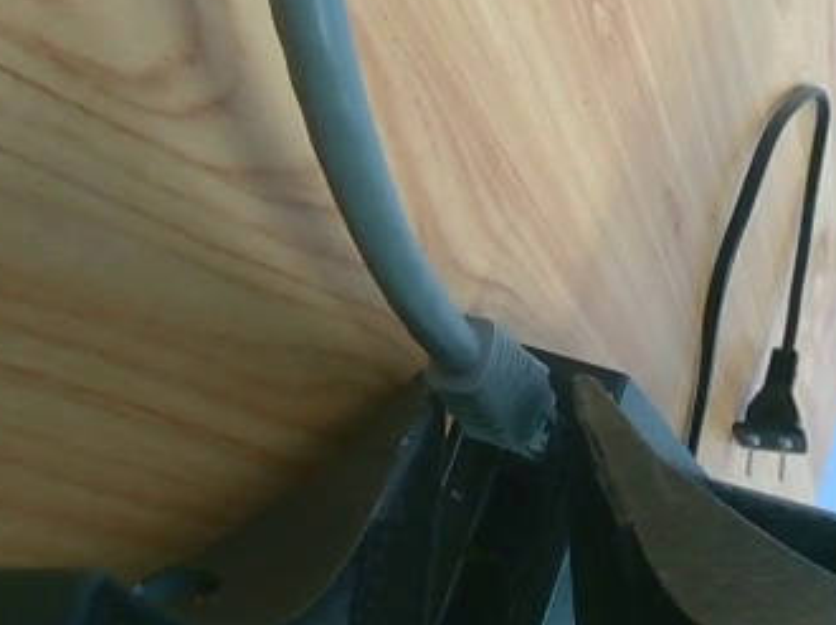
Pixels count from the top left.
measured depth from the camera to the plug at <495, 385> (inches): 5.4
